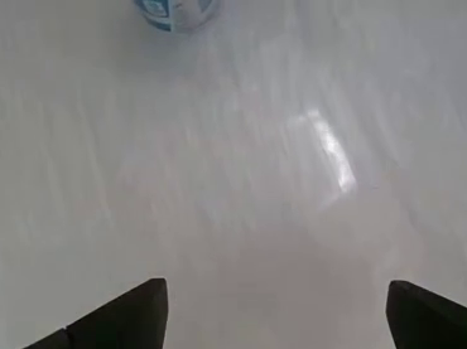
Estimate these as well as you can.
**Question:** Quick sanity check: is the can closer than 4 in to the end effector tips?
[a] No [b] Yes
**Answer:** [a] No

